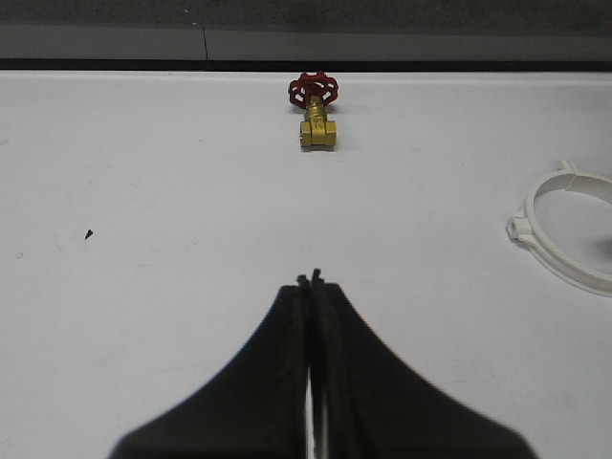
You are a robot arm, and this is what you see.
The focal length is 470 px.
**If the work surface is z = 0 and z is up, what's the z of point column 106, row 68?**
0 mm.

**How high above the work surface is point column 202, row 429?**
252 mm.

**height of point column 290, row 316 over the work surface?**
222 mm.

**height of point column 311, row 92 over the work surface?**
29 mm.

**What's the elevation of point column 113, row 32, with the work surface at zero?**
43 mm.

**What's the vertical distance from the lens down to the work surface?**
318 mm.

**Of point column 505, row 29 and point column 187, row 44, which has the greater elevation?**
Point column 505, row 29.

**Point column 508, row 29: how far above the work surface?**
58 mm.

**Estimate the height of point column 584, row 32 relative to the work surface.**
56 mm.

